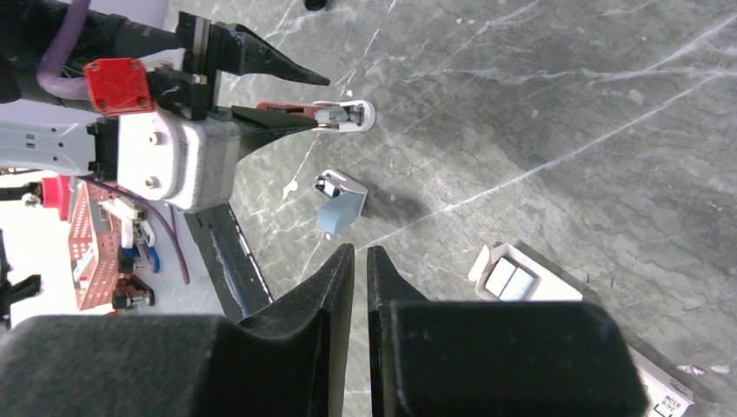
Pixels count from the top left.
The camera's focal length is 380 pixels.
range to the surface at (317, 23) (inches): 15.2
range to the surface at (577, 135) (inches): 8.8
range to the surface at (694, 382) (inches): 7.5
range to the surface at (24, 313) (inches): 93.1
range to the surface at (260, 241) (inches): 18.8
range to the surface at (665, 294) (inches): 7.8
